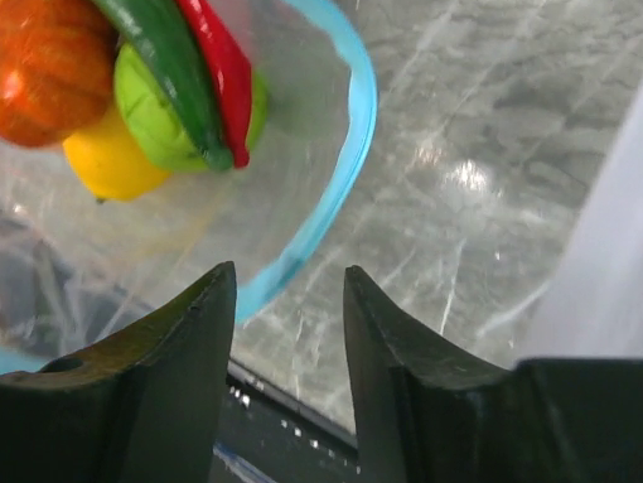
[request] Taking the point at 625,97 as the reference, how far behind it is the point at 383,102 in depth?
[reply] Roughly 48 millimetres farther from the camera.
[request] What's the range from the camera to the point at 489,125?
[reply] I'd say 208 millimetres.
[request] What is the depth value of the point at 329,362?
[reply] That's 301 millimetres.
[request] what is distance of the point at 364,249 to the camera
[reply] 260 millimetres from the camera.
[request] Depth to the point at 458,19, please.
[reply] Estimated at 200 millimetres.
